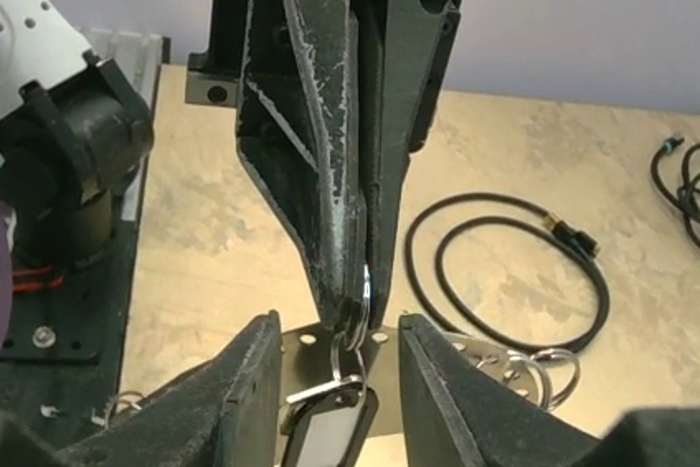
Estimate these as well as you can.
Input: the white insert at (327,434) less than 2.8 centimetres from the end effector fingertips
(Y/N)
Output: N.
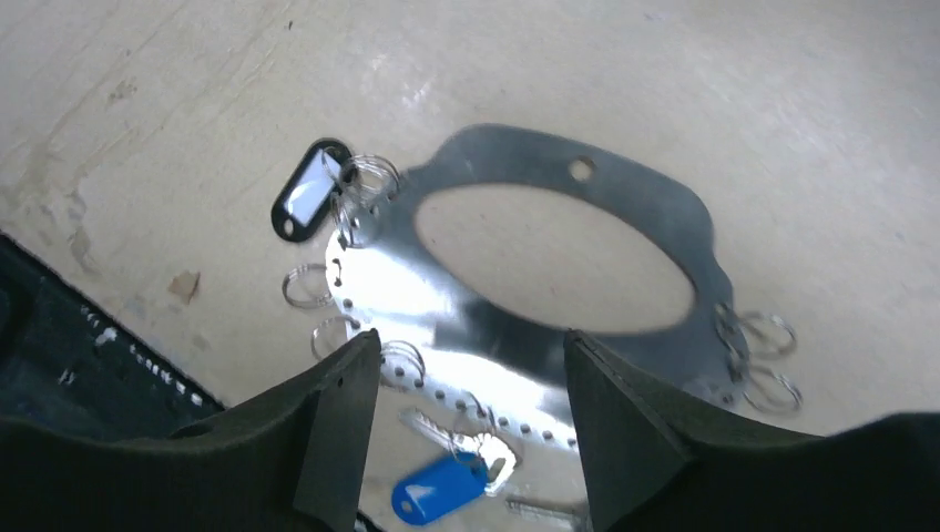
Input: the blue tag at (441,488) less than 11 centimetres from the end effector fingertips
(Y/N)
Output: Y.
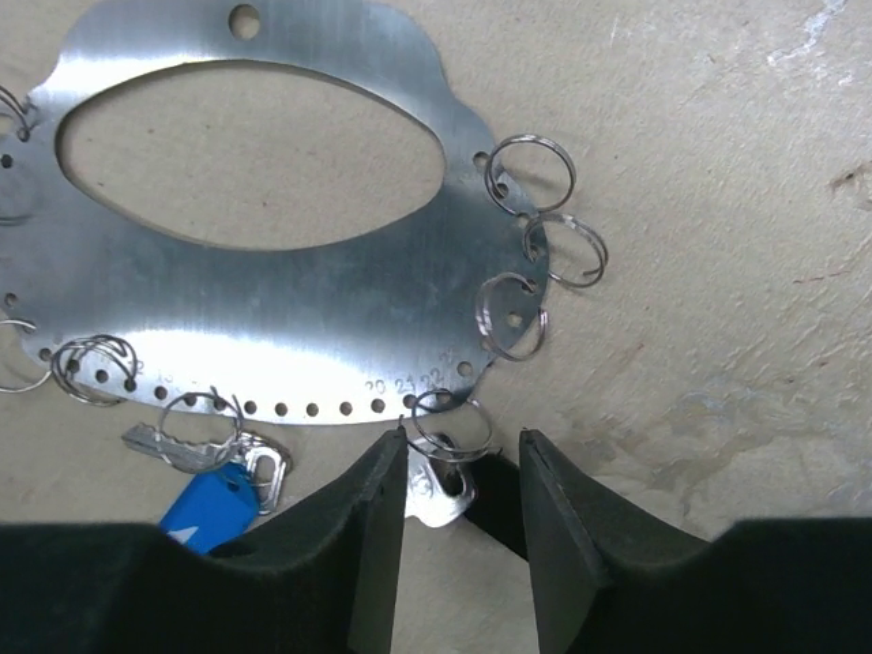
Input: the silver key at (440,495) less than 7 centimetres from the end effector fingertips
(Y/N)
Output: Y.
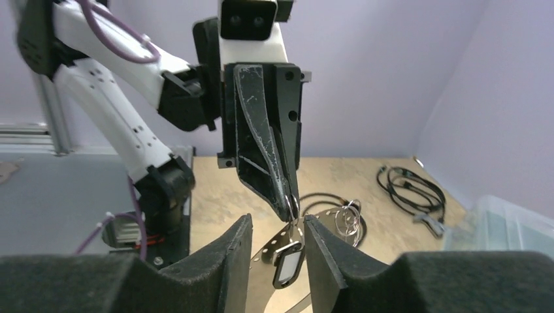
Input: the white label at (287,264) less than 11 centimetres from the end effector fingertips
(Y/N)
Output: Y.
